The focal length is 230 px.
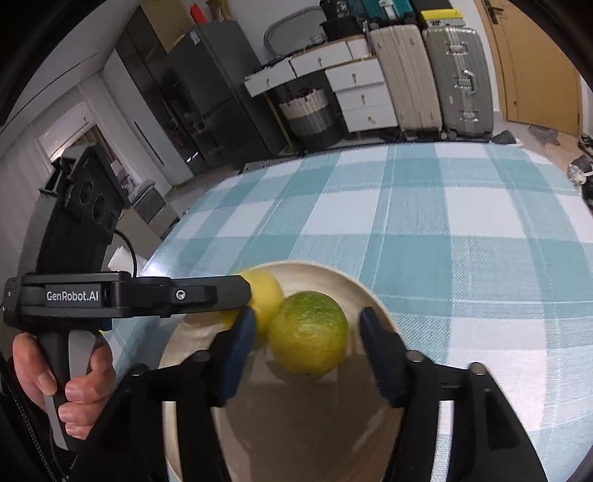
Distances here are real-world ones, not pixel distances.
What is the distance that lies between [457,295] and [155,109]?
364.3 centimetres

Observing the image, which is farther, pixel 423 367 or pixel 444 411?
pixel 444 411

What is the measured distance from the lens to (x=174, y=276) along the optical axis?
30.2 centimetres

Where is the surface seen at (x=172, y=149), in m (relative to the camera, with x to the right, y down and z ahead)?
(-1.956, -1.550, 2.602)

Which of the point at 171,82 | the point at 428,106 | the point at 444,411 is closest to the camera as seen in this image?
the point at 444,411

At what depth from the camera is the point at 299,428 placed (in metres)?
0.118

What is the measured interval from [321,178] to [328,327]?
253 millimetres

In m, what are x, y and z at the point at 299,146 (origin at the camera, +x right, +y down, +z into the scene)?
(-0.076, -1.023, 1.945)

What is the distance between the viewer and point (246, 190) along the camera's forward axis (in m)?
0.390

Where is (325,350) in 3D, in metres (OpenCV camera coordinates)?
(0.009, 0.045, 0.103)

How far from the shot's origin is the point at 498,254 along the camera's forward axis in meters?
0.137

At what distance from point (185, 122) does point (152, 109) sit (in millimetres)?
703

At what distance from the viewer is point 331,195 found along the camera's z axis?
10.81 inches

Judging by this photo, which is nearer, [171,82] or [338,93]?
[338,93]

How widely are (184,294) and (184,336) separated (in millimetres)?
97

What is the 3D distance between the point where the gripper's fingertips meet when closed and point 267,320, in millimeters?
27

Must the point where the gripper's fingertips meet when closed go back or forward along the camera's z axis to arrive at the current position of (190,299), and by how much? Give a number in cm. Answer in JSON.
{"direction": "back", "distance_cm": 2.1}

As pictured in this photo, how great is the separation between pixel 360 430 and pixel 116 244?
51.59 inches

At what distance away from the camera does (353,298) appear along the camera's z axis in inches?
5.87

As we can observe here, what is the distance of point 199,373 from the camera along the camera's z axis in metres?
0.065

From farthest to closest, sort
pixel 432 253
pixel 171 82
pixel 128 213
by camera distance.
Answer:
pixel 171 82, pixel 128 213, pixel 432 253

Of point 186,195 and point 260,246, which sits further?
point 186,195

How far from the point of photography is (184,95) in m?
1.893

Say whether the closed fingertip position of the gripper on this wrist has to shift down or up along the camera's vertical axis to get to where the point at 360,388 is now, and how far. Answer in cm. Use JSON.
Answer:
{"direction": "down", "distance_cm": 4.3}

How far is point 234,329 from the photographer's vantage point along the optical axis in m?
0.096

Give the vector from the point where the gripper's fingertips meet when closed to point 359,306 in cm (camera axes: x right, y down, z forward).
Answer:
(3.3, -0.4, 1.5)

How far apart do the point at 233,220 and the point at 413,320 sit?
285 millimetres
